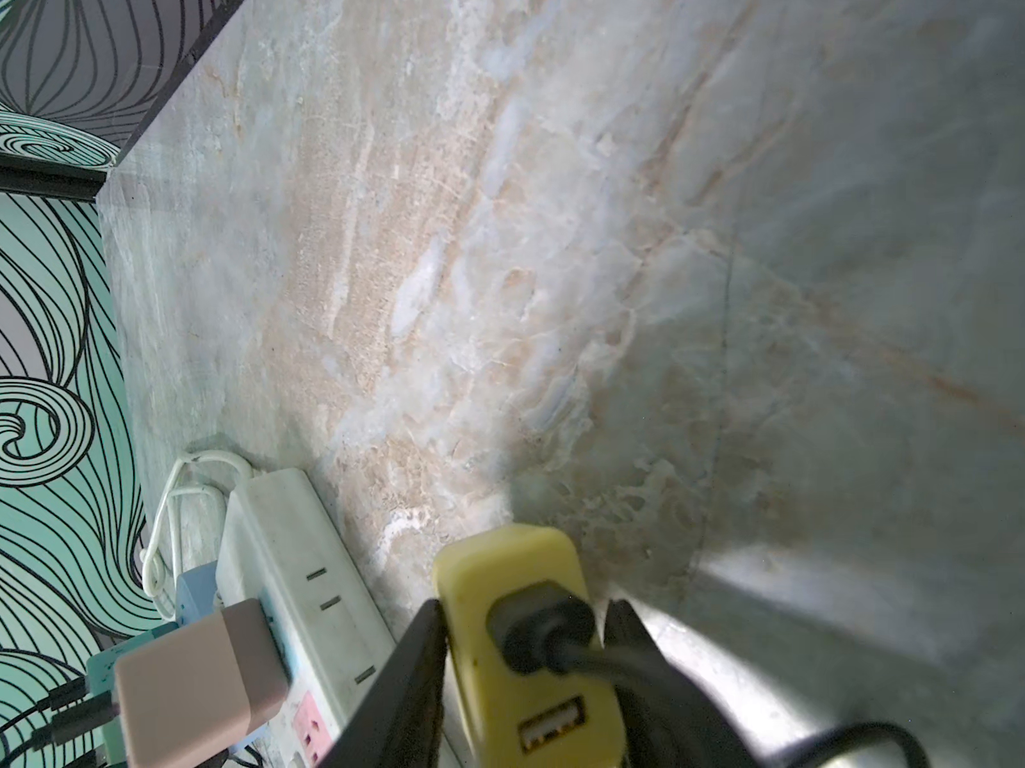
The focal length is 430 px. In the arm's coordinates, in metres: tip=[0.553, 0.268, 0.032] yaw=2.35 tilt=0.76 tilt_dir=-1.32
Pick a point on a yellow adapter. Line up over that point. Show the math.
Yellow adapter: pixel (517, 670)
Where the gripper would land: (518, 625)
Offset right in the image ≈ 0.014 m
Offset up in the image ≈ 0.007 m (measured in the arm's xy plane; from this camera angle, the point appears below the landing spot)
Image right, in the arm's axes = (cos(yaw), sin(yaw)) = (cos(2.35), sin(2.35)) = (-0.703, 0.711)
Image up, in the arm's axes = (-sin(yaw), cos(yaw)) = (-0.711, -0.703)
Move = offset right · image right + offset up · image up = 0.014 · (-0.703, 0.711) + 0.007 · (-0.711, -0.703) = (-0.015, 0.005) m
New position = tip + move = (0.553, 0.268) + (-0.015, 0.005) = (0.538, 0.273) m
Length of the move = √((-0.015)² + 0.005²) = 0.016 m
Lined up to begin with (within 0.02 m)? 0.016 < 0.02, so yes
